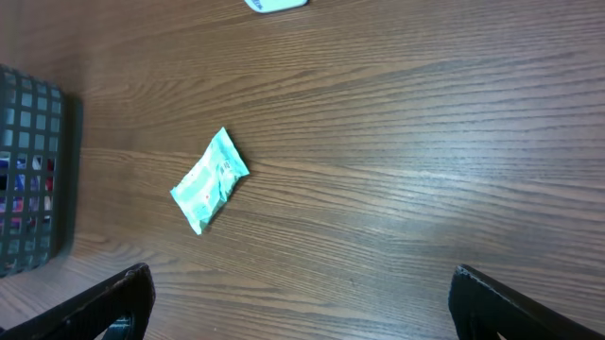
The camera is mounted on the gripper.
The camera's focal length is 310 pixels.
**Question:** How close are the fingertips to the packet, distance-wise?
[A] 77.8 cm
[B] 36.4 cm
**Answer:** [B]

